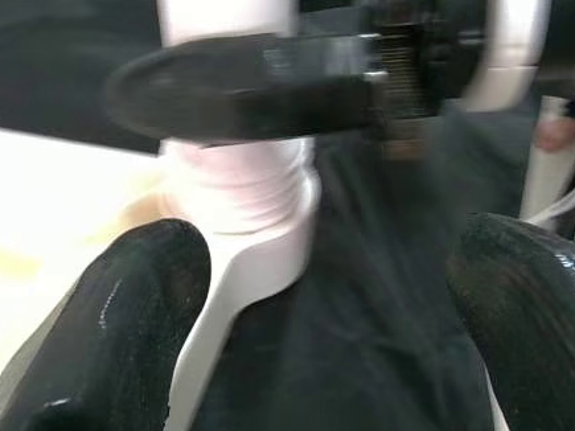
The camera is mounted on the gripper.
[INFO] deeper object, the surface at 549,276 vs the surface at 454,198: The surface at 454,198
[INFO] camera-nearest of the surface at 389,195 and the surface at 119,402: The surface at 119,402
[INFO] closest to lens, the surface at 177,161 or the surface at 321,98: The surface at 321,98
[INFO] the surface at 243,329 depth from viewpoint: 0.182 metres
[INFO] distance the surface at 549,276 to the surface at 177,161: 0.132 metres
